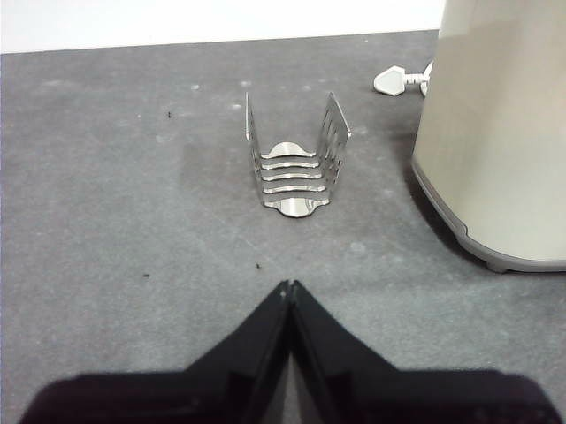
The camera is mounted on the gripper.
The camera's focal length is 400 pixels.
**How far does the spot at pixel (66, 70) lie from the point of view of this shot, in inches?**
~22 inches

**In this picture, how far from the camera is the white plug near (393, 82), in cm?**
~49 centimetres

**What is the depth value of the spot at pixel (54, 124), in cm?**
~44 centimetres

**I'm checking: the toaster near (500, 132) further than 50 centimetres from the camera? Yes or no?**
no

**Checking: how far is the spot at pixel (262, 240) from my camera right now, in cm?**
~29 centimetres

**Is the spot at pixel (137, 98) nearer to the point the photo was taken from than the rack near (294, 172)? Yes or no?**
no

